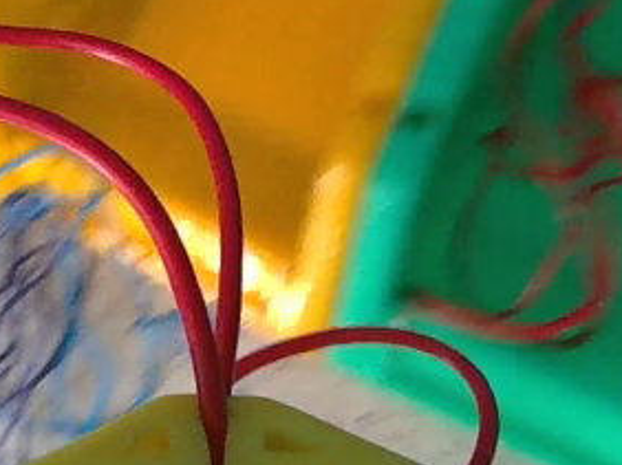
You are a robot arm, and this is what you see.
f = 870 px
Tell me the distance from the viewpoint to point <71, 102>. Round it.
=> That's 0.27 metres.
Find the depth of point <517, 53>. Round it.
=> That's 0.25 metres.
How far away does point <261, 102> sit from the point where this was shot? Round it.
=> Somewhere near 0.28 metres.
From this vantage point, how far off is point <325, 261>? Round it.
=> The camera is 0.21 metres from point <325, 261>.
